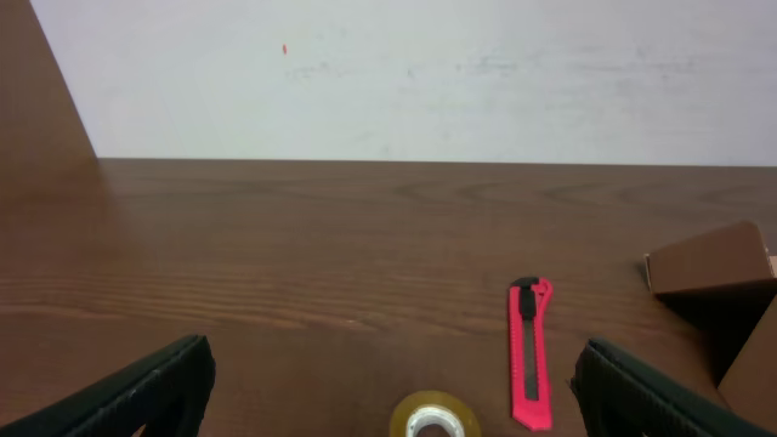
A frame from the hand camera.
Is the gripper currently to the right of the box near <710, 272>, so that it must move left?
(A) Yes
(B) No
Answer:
B
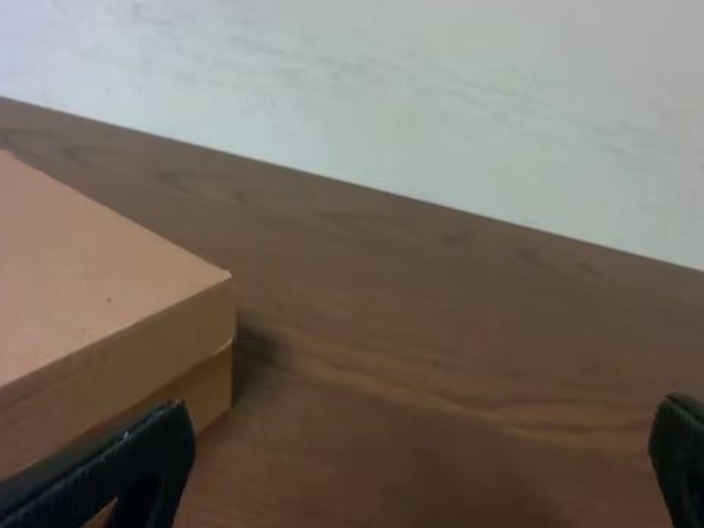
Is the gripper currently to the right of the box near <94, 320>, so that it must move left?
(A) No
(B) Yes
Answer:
B
